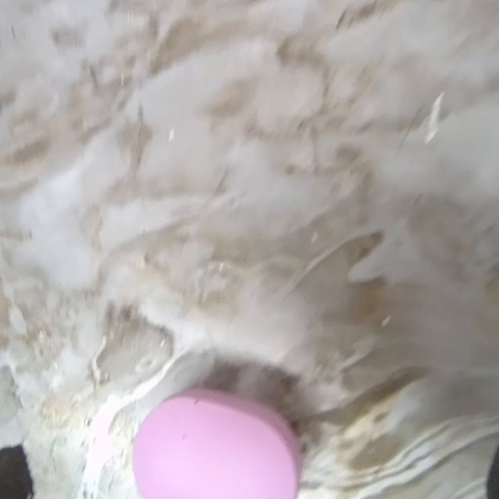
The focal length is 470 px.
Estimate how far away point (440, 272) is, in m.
0.18
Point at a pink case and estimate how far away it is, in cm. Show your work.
Location: (215, 467)
Opposite edges: (133, 447), (299, 486)
Size in pixels = sqrt((299 - 133)**2 + (486 - 447)**2) = 171 px
True size ~ 6.3 cm
Depth = focal length * true size / size in pixels = 470 * 6.3 / 171 = 17.3 cm
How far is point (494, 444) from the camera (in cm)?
16.5
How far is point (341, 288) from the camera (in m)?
0.18
